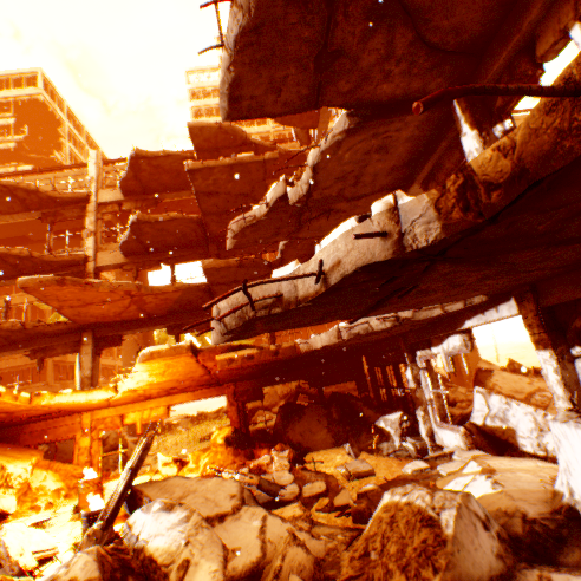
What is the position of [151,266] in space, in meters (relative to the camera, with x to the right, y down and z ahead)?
(-5.76, -1.03, 16.01)

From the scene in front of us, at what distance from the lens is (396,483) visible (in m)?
6.65

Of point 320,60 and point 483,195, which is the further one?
point 320,60

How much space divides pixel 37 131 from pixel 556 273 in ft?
200

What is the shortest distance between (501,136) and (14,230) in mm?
29417

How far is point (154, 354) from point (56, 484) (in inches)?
235

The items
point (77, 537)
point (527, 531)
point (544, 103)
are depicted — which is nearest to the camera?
point (544, 103)

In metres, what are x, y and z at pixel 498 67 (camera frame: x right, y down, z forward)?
(2.65, -2.82, 4.64)

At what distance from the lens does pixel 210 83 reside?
5344cm

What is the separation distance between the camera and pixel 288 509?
655cm

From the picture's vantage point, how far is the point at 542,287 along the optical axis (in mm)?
4484

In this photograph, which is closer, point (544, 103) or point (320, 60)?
point (544, 103)

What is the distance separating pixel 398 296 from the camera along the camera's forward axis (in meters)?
3.67

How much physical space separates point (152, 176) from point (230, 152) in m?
3.52

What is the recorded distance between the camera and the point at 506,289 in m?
4.80

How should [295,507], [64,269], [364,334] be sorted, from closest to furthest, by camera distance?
[295,507] → [364,334] → [64,269]

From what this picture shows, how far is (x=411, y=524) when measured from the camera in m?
3.94

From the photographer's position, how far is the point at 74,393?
38.1 feet

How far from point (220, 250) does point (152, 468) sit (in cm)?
860

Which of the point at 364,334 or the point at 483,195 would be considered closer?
the point at 483,195

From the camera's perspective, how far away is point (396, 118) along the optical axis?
18.1 feet

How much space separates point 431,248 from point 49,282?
11.9m

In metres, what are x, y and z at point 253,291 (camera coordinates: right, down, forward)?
(-0.33, 0.00, 3.44)
